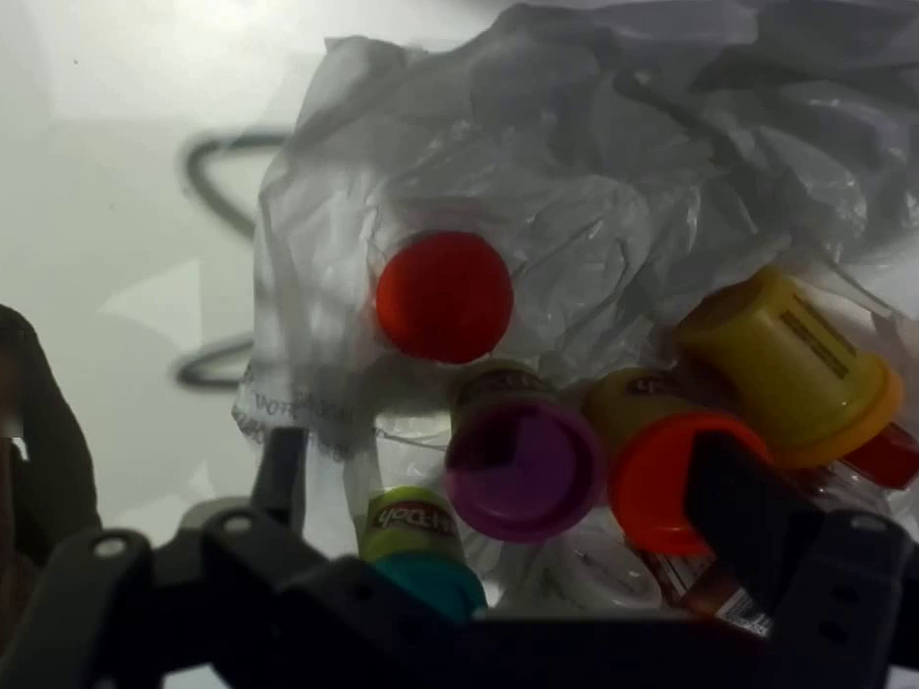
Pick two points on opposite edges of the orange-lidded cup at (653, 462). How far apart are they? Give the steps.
Real span: about 4.6 cm
Edge pixels: (616, 519), (694, 402)
Span in the image = sqrt((694 - 616)^2 + (519 - 402)^2) = 141 px
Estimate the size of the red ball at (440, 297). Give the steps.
Real span: about 4.3 cm
Edge pixels: (376, 297), (512, 297)
Span in the image = 512 - 376 = 136 px
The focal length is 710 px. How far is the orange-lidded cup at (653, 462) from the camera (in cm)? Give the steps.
Distance from the camera = focal length * real span / span in the image = 710 * 4.6 / 141 = 23.2 cm
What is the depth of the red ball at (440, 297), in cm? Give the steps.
Distance from the camera = focal length * real span / span in the image = 710 * 4.3 / 136 = 22.4 cm
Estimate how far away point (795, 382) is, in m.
0.226
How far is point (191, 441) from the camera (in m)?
0.287
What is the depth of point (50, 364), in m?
0.273
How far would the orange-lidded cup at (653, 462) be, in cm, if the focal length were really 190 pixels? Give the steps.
Distance from the camera = focal length * real span / span in the image = 190 * 4.6 / 141 = 6.2 cm
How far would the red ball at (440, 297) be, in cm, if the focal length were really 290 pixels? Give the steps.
Distance from the camera = focal length * real span / span in the image = 290 * 4.3 / 136 = 9.2 cm
